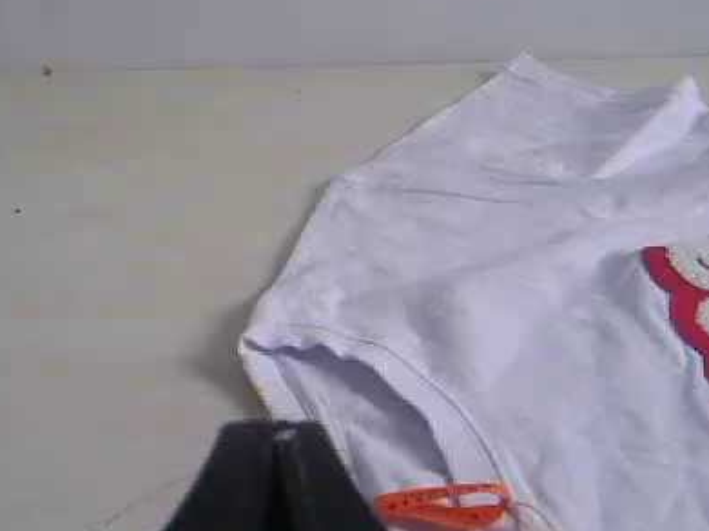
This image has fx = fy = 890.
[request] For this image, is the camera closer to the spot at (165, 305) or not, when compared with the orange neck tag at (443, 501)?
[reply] No.
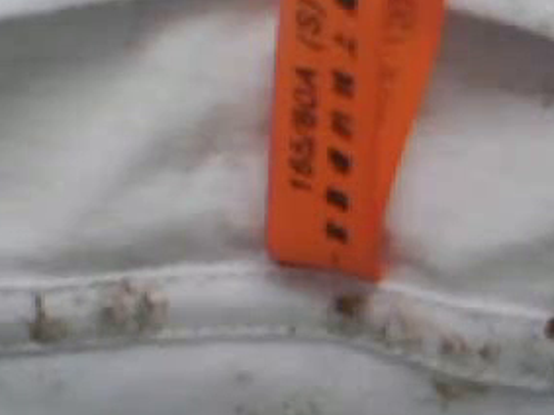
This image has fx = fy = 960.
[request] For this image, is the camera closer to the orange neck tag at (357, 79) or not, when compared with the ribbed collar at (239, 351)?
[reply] Yes.
